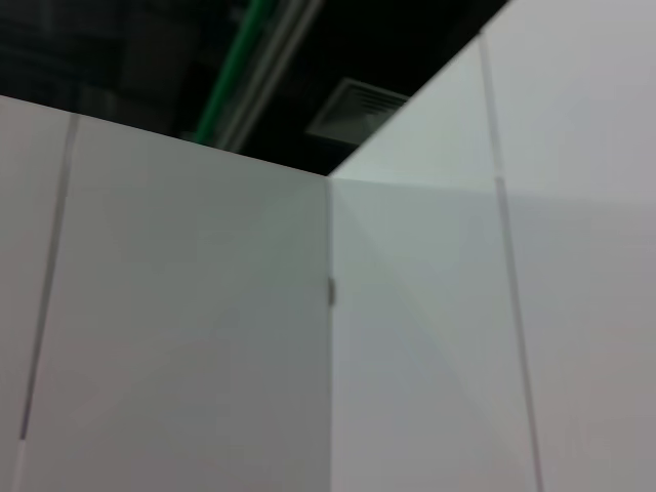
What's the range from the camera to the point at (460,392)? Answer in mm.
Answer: Looks like 657 mm.
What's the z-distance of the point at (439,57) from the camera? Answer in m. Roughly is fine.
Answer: Somewhere near 2.99 m.
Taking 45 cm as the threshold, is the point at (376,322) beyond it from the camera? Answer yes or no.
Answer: yes
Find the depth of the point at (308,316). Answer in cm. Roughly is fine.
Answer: Somewhere near 93 cm.
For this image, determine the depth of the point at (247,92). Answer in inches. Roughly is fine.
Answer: 115 in from the camera.
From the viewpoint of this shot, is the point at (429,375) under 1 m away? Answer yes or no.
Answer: yes
